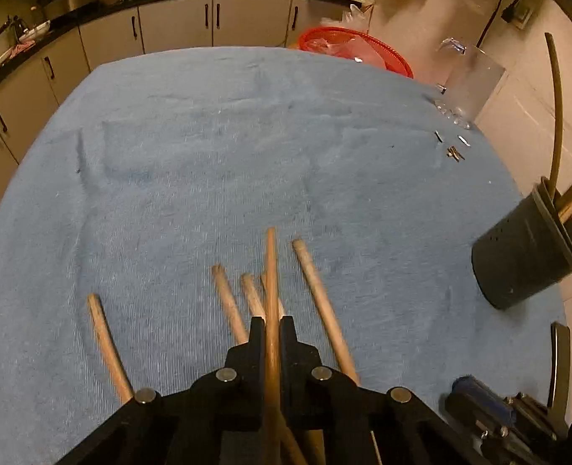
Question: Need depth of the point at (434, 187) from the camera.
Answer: It's 22.2 centimetres away.

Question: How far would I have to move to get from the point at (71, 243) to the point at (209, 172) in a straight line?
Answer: Roughly 11.3 centimetres in a straight line.

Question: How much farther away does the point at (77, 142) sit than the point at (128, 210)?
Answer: Around 3.0 centimetres, I think.

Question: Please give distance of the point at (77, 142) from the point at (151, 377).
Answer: Approximately 23.1 centimetres.

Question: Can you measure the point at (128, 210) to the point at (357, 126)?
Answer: Around 22.7 centimetres, point to point.

